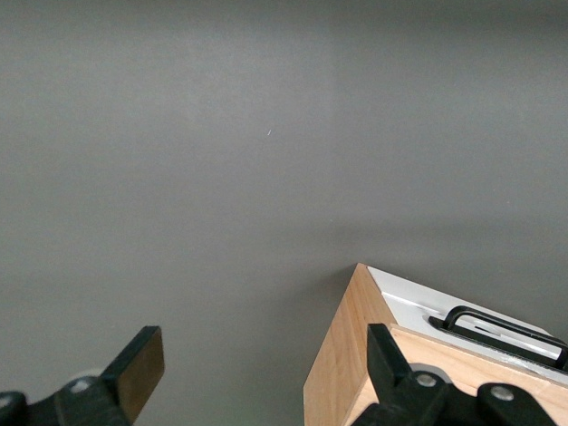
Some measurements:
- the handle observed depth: 42 cm.
